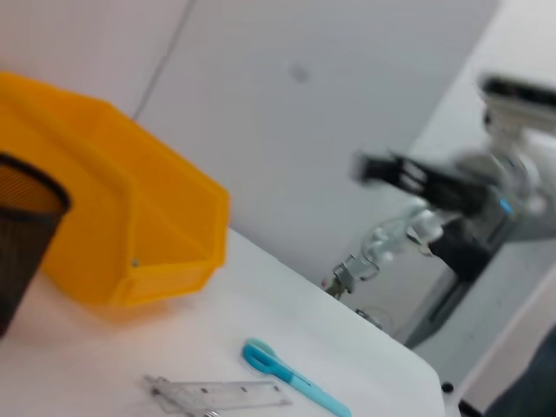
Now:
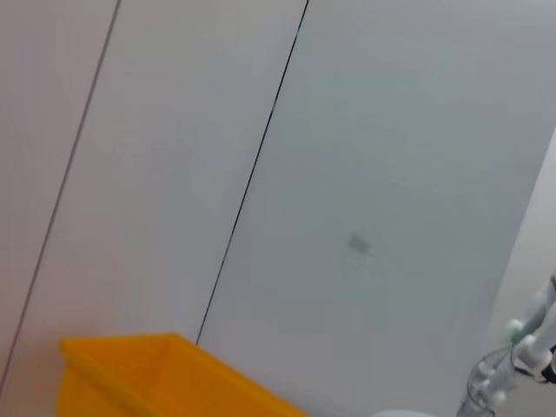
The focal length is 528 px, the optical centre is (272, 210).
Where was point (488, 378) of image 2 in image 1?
[381, 240]
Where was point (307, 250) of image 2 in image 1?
[251, 68]
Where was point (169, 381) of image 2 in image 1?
[97, 146]
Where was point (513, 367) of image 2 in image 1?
[406, 234]
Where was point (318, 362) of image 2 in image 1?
[239, 177]
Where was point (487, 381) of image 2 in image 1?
[380, 242]
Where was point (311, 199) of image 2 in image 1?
[266, 16]
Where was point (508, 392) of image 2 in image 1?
[396, 254]
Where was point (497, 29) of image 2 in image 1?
out of view
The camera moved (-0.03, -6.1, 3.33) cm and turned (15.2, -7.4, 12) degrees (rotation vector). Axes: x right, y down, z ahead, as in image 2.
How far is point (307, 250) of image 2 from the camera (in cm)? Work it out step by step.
Same point in image 1: (251, 68)
Lens distortion: small
With the camera's turn undone = (251, 68) rotated by (-15.2, 7.4, -12) degrees = (305, 211)
Parallax in y = 211 - 250 = -39 px
Pixels from centre = 211 - 210 = 1 px
Depth = (focal length * move down - pixels from centre * move ahead) / parallax = (528 * (-6.1) - 1 * 3.33) / (-39) = (-3220.8 - 3.33) / (-39) = -3224.13 / (-39) = 82.7 cm
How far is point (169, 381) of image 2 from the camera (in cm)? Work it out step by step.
Same point in image 1: (97, 146)
Lens distortion: small
With the camera's turn undone = (97, 146) rotated by (-15.2, 7.4, -12) degrees = (174, 316)
Parallax in y = 316 - 381 = -65 px
Pixels from centre = 316 - 210 = 106 px
Depth = (focal length * move down - pixels from centre * move ahead) / parallax = (528 * (-6.1) - 106 * 3.33) / (-65) = (-3220.8 - 352.98) / (-65) = -3573.78 / (-65) = 55.0 cm
